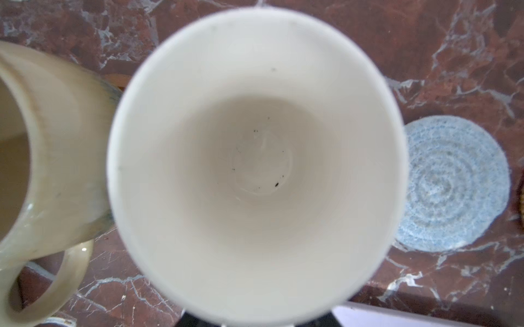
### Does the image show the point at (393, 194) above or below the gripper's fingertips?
above

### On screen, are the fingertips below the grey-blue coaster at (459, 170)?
yes

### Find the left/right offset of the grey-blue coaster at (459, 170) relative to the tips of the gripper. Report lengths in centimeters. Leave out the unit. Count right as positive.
16.9

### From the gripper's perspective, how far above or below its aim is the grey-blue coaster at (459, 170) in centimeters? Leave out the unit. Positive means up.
1.5

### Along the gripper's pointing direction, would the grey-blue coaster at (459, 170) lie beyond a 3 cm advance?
yes

